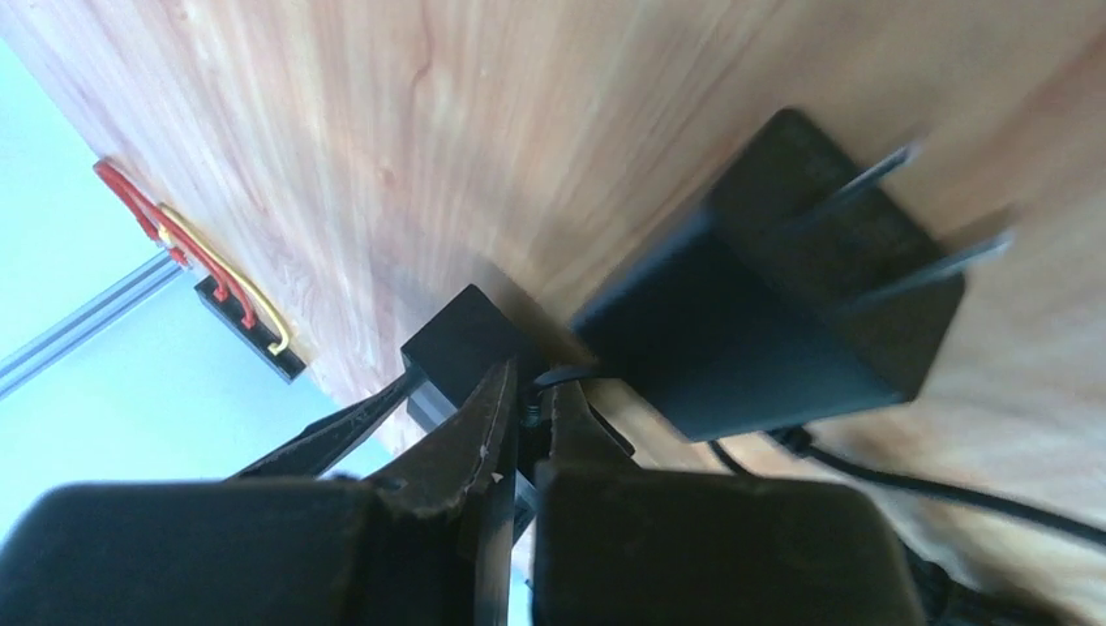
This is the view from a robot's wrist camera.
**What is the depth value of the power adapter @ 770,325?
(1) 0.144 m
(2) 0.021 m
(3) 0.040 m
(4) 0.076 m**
(4) 0.076 m

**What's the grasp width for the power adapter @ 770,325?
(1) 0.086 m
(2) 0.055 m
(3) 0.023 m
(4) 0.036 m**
(4) 0.036 m

